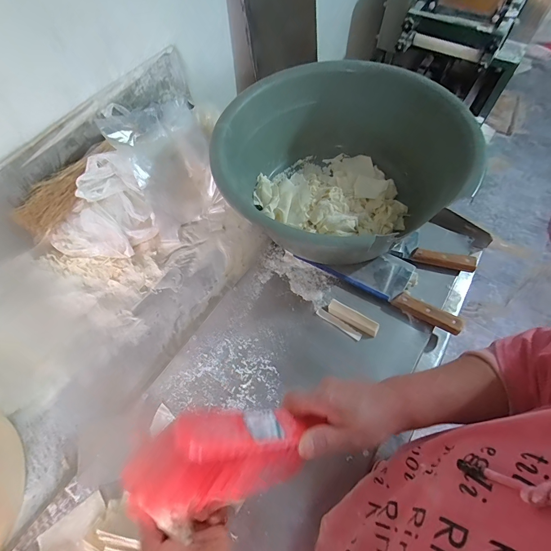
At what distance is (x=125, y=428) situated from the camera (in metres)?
0.500

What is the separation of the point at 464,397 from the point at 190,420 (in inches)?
10.66

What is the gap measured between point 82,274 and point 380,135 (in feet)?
2.322

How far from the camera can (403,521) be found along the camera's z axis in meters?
0.255

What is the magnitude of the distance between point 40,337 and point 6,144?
345 millimetres

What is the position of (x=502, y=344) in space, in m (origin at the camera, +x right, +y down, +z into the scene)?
(0.255, 0.077, 0.361)

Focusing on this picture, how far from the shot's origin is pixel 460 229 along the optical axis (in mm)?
697

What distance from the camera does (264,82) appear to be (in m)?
0.640

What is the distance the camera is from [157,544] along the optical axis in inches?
11.51

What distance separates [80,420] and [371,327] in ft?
1.694

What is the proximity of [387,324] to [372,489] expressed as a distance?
31.3 centimetres

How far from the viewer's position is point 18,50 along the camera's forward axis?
1.703ft

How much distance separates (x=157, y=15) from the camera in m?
0.688

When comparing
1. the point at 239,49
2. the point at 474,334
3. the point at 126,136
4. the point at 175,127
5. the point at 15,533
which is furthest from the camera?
the point at 474,334

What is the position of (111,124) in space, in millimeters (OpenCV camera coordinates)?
(-318, -294, 625)

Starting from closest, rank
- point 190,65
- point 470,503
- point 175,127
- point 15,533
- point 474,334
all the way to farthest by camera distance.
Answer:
point 470,503 → point 15,533 → point 175,127 → point 190,65 → point 474,334

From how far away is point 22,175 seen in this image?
594 mm

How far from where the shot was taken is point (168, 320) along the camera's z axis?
62.5 cm

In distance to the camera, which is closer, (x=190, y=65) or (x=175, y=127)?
(x=175, y=127)

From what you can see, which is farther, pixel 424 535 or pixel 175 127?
pixel 175 127

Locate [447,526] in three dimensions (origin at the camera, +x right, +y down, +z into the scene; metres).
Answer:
(0.115, 0.168, 0.215)

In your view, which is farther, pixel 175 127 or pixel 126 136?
pixel 175 127

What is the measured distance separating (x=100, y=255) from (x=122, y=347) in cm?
19.5
